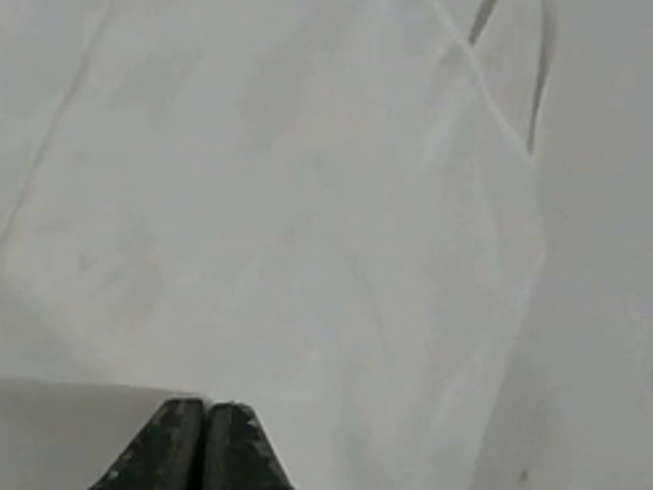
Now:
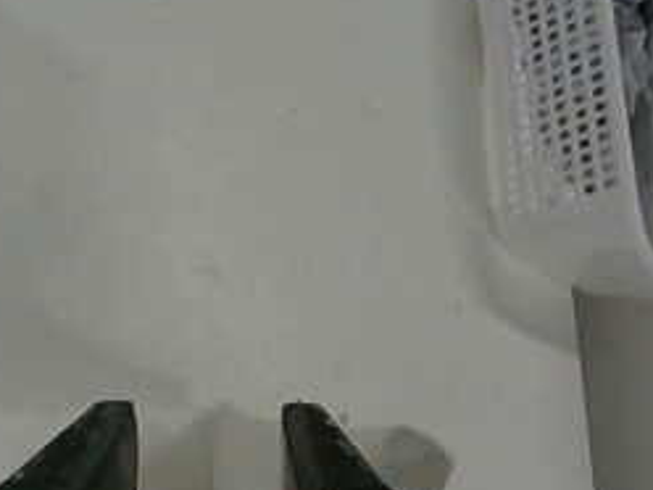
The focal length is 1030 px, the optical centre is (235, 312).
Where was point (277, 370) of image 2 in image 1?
[489, 412]
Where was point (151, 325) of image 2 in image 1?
[410, 337]
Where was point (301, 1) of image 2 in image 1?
[602, 77]
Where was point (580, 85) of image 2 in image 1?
out of view
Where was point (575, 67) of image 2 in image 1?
out of view
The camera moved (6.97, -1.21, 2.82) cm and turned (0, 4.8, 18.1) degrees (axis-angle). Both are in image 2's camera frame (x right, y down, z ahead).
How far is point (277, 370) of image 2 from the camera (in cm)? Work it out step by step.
In image 1: (489, 412)
Lens distortion: small
Corrected for the turn = (489, 412) rotated by (0, -4.8, -18.1) degrees = (419, 341)
Parallax in x = 419 - 277 = 142 px
Pixels from centre = 419 - 235 = 184 px
Depth = (focal length * move right - pixels from centre * move ahead) / parallax = (1030 * 6.97 - 184 * 2.82) / 142 = (7179.1 - 518.88) / 142 = 6660.22 / 142 = 46.9 cm
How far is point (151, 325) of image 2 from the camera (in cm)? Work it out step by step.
In image 1: (410, 337)
Lens distortion: small
Corrected for the turn = (410, 337) rotated by (0, -4.8, -18.1) degrees = (323, 295)
Parallax in x = 323 - 151 = 172 px
Pixels from centre = 323 - 235 = 88 px
Depth = (focal length * move right - pixels from centre * move ahead) / parallax = (1030 * 6.97 - 88 * 2.82) / 172 = (7179.1 - 248.16) / 172 = 6930.94 / 172 = 40.3 cm
